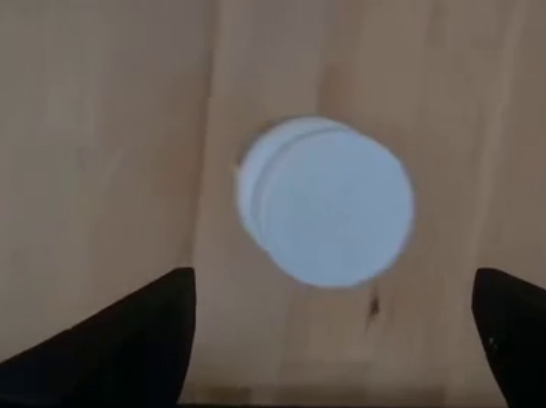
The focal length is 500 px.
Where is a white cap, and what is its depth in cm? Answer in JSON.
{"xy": [325, 202], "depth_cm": 13.3}
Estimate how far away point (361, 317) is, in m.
0.252
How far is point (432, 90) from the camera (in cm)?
23.4
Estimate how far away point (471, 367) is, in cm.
27.0
